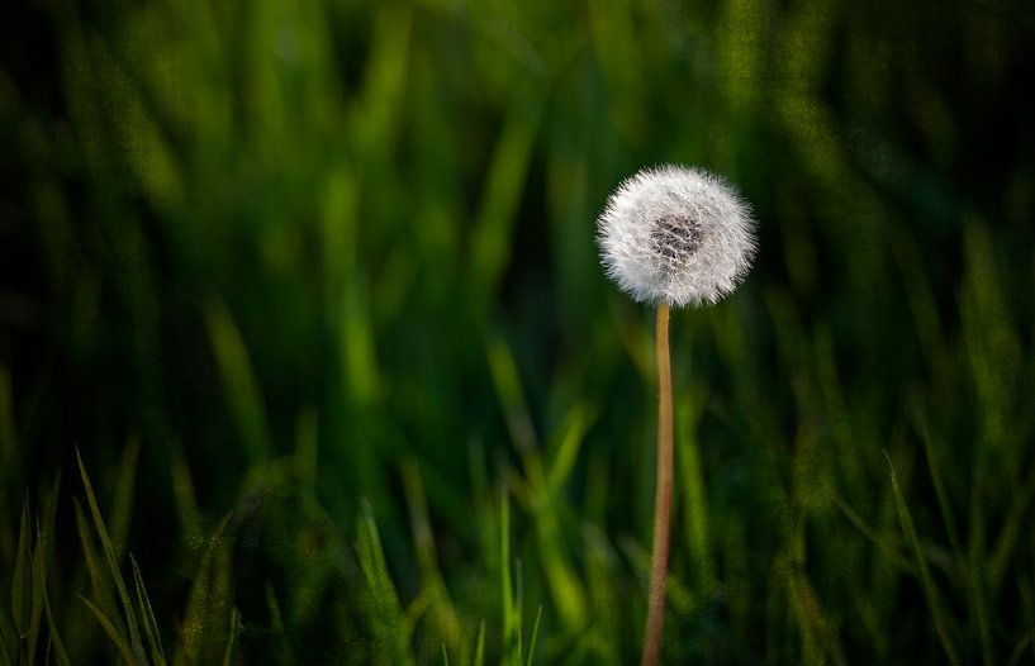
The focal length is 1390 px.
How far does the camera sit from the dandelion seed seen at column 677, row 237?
about 36.5 centimetres
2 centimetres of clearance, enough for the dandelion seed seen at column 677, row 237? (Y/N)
N
